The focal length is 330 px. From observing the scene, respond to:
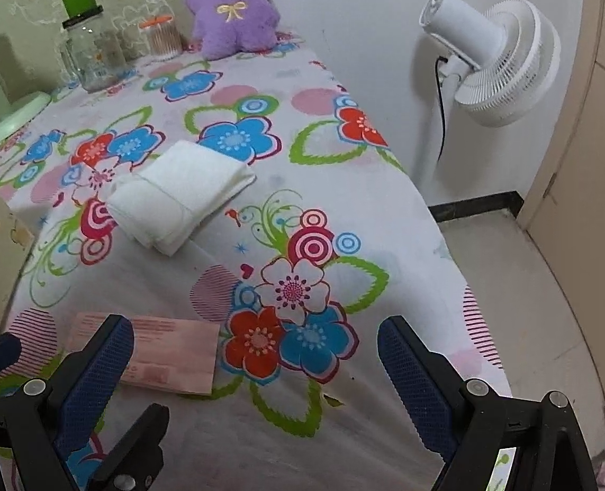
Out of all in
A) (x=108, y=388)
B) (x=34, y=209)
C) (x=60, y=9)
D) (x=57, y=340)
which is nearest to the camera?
(x=108, y=388)

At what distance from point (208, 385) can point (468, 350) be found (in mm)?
131

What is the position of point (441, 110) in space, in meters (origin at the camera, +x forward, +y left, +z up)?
(0.572, -0.286, 0.261)

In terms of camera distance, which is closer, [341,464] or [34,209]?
[341,464]

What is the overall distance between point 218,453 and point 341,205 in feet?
0.539

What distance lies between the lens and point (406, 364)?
0.314 ft

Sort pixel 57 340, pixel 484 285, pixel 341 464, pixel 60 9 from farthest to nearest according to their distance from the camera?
pixel 484 285, pixel 60 9, pixel 57 340, pixel 341 464

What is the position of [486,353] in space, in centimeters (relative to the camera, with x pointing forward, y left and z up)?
(14.7, -9.9, -5.7)

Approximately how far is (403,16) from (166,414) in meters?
0.762

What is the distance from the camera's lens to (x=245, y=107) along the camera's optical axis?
311 mm

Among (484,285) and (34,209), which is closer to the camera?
(34,209)

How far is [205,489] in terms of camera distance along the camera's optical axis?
4.38 inches

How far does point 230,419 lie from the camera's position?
0.439 ft

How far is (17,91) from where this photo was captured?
0.448 meters

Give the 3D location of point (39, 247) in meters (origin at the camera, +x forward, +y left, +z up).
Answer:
(0.205, 0.215, -0.004)

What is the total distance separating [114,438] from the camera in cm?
12.2

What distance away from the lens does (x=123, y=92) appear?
1.271ft

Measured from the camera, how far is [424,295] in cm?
17.1

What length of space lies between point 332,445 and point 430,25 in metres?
0.609

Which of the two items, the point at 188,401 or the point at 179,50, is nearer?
the point at 188,401

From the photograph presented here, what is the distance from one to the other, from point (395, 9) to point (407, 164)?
1.444 feet

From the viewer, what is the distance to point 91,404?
0.070 meters

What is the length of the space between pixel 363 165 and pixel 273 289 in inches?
4.87
